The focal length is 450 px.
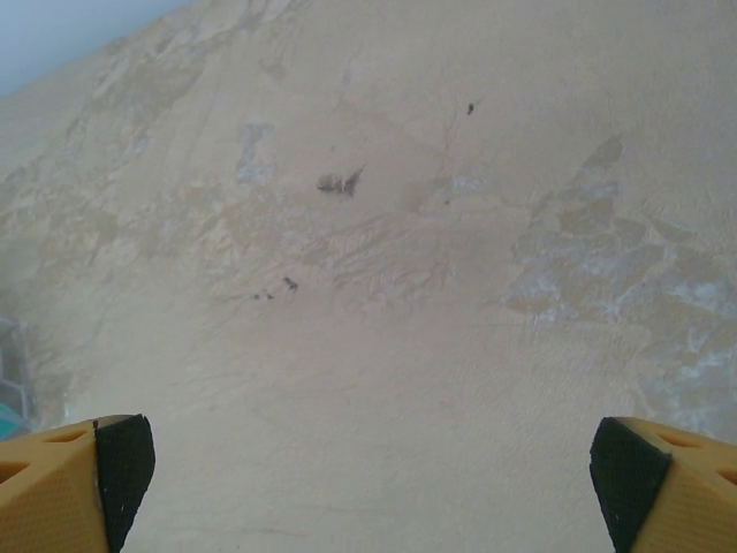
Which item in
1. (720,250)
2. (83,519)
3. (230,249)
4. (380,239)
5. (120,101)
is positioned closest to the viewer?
(83,519)

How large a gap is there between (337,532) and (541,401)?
123mm

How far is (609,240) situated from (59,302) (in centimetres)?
38.8

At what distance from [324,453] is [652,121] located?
0.858 ft

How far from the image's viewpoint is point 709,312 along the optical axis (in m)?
0.21

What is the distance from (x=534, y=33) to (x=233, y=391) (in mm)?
303

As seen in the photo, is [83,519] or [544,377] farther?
[544,377]

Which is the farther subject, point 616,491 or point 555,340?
point 555,340

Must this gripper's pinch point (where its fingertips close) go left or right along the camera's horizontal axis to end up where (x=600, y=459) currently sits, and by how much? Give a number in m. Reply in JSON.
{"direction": "right", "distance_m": 0.047}

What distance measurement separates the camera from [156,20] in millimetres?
448

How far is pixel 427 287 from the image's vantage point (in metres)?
0.26

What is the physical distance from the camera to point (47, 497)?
0.221 ft

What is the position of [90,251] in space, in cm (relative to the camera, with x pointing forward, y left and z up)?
(36.0, 22.0, 1.8)

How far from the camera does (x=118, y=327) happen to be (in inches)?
12.74

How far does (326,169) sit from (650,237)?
200 mm

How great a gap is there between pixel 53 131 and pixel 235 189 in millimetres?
240

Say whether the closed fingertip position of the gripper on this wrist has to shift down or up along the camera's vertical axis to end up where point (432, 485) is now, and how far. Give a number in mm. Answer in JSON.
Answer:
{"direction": "down", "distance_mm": 72}

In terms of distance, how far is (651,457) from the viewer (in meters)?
0.07

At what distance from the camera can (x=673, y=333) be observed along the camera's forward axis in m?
0.21

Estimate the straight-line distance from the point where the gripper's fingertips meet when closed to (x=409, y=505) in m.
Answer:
0.16

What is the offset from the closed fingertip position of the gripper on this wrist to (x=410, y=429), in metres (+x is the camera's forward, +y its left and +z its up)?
(0.144, -0.023, -0.048)

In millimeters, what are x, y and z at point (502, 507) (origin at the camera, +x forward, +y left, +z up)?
(212, -65, -110)

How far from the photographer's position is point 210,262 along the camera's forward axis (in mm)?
318

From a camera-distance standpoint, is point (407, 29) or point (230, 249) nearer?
point (230, 249)

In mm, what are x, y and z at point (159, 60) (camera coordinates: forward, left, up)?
(421, 193, 199)

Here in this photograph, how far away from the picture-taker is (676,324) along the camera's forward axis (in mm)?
217

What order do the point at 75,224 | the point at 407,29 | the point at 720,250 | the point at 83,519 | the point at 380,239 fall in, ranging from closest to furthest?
the point at 83,519, the point at 720,250, the point at 380,239, the point at 407,29, the point at 75,224
